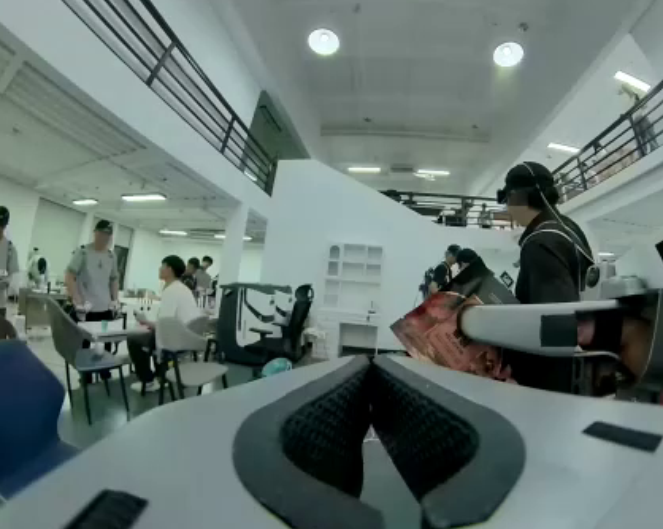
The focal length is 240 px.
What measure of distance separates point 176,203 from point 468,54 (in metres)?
7.391

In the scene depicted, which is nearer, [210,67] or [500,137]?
[210,67]

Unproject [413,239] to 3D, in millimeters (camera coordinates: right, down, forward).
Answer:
(1603, -478, 4504)

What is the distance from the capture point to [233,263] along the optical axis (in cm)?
408.0

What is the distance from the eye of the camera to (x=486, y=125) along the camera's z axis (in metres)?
5.482

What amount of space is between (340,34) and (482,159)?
21.068ft

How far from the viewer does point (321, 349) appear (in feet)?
13.498

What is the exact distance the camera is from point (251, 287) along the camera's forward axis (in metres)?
3.521

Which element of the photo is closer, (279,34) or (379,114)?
(279,34)

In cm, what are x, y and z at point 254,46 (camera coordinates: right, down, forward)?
(-159.9, -399.3, 343.9)

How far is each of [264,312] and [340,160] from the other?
23.990 ft

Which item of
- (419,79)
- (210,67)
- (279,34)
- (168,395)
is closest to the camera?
(168,395)

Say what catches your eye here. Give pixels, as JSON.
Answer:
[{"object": "red packet", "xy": [451, 333]}]

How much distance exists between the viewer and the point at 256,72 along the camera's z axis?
4081 millimetres

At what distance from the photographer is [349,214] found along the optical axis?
4.760 metres

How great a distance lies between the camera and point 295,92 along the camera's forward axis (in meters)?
5.219

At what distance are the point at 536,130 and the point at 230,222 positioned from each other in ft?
24.523

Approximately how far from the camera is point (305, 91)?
18.063ft
